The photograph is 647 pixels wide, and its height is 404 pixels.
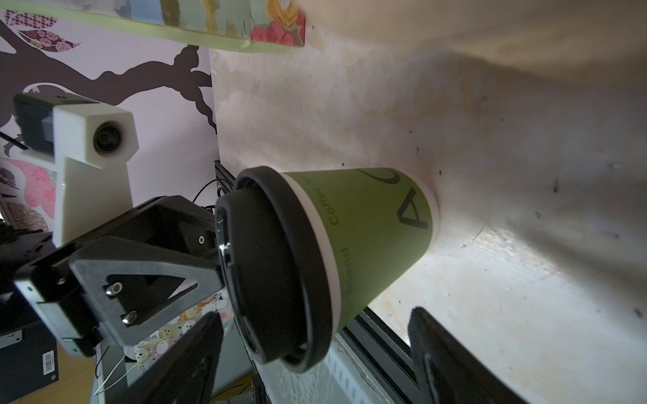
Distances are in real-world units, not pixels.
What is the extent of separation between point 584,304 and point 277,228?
0.449ft

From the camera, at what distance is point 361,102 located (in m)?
0.18

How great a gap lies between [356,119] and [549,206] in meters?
0.13

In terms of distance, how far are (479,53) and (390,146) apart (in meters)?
0.07

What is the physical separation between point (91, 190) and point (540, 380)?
0.28m

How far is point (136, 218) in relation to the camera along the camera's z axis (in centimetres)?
16.5

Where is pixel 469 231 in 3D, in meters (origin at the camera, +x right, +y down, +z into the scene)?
(0.091, 0.022, 0.132)

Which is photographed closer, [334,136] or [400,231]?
[400,231]

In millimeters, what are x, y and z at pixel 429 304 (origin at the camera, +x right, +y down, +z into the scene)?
(83, 76, 162)

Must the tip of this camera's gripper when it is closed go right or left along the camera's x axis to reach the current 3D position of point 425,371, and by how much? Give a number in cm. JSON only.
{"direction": "right", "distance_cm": 4.2}

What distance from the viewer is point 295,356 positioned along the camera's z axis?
0.09 metres

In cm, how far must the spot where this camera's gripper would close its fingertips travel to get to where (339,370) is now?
23.5

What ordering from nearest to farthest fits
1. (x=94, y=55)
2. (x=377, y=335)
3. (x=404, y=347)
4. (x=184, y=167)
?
(x=404, y=347) → (x=377, y=335) → (x=94, y=55) → (x=184, y=167)

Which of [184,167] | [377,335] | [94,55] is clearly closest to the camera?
[377,335]

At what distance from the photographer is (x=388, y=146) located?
16.9 centimetres

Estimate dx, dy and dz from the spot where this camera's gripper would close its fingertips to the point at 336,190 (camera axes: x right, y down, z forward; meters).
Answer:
(0.011, -0.051, 0.011)

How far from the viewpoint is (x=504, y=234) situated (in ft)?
0.39

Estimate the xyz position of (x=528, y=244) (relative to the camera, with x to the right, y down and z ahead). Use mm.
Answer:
(105, 25, 111)

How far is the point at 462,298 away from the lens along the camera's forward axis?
142mm

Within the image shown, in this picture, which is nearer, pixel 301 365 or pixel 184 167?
pixel 301 365

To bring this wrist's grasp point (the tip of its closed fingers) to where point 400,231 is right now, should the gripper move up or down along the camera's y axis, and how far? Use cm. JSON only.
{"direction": "up", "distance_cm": 3.2}

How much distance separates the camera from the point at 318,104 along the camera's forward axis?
0.23 metres

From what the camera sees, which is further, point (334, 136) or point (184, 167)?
point (184, 167)

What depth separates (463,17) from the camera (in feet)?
0.38

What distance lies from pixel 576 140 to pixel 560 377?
0.11 metres

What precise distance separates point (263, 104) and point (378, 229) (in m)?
0.29

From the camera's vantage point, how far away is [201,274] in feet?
0.44
